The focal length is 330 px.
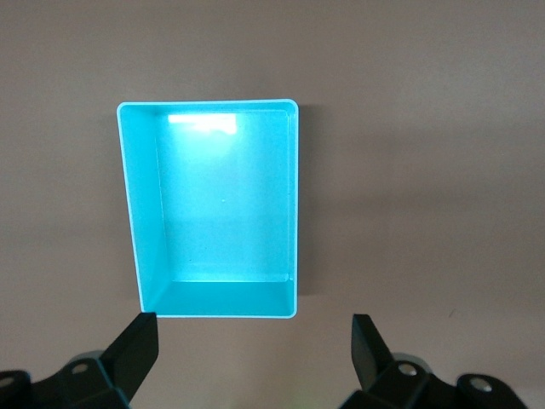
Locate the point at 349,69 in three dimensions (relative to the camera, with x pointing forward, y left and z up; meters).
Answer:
(0.512, -0.116, 0.216)

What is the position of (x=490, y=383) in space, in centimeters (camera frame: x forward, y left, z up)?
(9.8, -6.4, -5.2)

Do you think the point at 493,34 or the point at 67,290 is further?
the point at 67,290

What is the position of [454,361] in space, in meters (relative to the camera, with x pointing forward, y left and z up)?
(0.641, -0.351, -0.301)

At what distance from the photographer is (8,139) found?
54.8 cm

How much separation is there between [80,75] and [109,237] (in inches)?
10.74

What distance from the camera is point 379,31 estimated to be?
0.497 metres

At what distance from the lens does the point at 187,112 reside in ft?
1.726

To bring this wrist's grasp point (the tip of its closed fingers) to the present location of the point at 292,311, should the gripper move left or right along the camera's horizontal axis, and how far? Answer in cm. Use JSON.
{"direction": "right", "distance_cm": 3.7}

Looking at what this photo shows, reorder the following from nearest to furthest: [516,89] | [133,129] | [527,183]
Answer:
[133,129], [516,89], [527,183]

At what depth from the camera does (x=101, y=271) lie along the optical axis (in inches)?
23.90

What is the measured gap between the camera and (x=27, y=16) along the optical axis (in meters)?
0.502

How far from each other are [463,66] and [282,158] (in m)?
0.314

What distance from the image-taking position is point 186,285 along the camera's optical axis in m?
0.599

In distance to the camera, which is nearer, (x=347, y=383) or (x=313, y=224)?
(x=313, y=224)

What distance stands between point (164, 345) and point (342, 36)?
0.637 meters

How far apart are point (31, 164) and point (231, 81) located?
370 millimetres

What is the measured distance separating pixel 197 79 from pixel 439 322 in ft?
2.009

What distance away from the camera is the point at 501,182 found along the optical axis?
0.551 meters

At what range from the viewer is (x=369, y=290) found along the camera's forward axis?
0.605 meters

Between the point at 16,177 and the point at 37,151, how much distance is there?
0.210 feet

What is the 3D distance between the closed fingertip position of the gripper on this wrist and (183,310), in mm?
397

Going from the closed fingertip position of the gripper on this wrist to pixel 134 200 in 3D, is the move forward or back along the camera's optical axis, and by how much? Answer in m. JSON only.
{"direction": "forward", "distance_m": 0.316}

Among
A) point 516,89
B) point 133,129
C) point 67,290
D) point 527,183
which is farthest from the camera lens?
point 67,290

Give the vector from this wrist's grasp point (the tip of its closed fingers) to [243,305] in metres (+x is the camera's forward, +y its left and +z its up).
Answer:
(0.370, 0.040, -0.095)

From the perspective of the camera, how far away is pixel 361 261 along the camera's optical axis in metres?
0.591

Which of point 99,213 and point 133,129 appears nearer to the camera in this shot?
point 133,129
